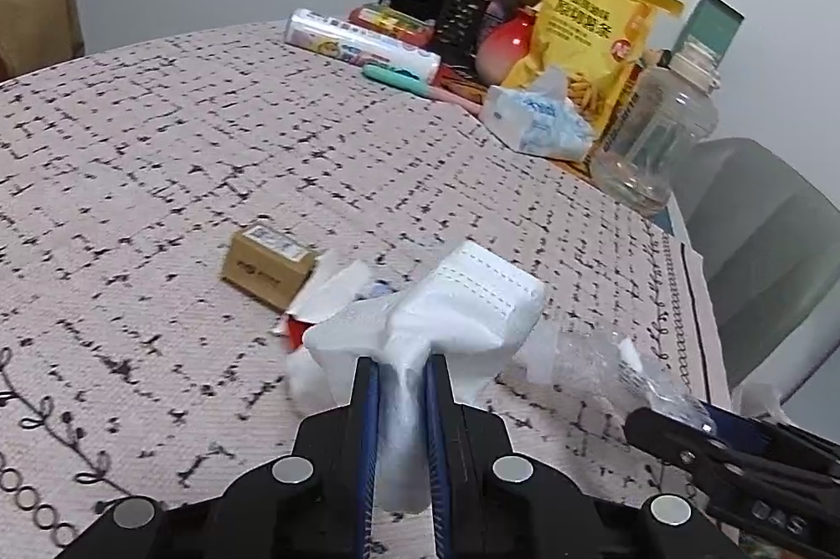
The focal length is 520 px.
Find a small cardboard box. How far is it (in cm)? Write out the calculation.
Position in the image: (268, 265)
Endpoints: (251, 295), (284, 233)
Span in the image = sqrt((284 - 251)^2 + (295 - 233)^2) = 70 px
Physical span ≈ 3.9 cm
Distance = focal length * physical span / span in the image = 520 * 3.9 / 70 = 29.0 cm
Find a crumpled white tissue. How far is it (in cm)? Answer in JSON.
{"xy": [448, 309], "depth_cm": 12.9}
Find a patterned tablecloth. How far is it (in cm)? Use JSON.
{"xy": [63, 225], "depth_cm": 25.8}
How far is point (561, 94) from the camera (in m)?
0.62
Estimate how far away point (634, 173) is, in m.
0.62
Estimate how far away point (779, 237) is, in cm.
74.1
